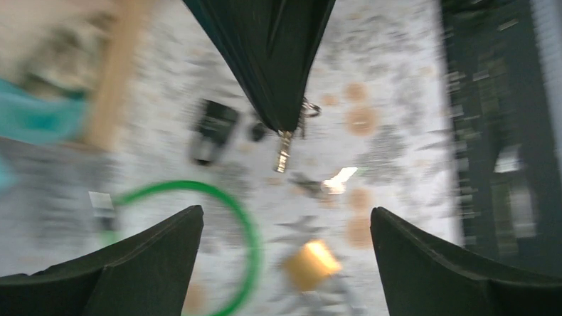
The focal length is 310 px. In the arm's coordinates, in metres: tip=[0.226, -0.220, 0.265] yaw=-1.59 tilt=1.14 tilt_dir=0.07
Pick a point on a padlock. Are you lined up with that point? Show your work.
Padlock: at (311, 265)
Going straight down, the gripper lands at: (328, 238)
Error right in the picture ≈ -0.019 m
Error up in the picture ≈ -0.032 m
Picture right, in the arm's axes = (cos(yaw), sin(yaw)) = (cos(-1.59), sin(-1.59)) = (-0.019, -1.000)
Picture up, in the arm's axes = (-sin(yaw), cos(yaw)) = (1.000, -0.019)
Move = error right · picture right + error up · picture up = -0.019 · (-0.019, -1.000) + (-0.032) · (1.000, -0.019) = (-0.032, 0.020) m
Goal = tip + move = (0.226, -0.220) + (-0.032, 0.020) = (0.194, -0.200) m
Distance to move = √((-0.032)² + 0.020²) = 0.038 m
Lined up (within 0.02 m)? 0.038 ≥ 0.02, so no
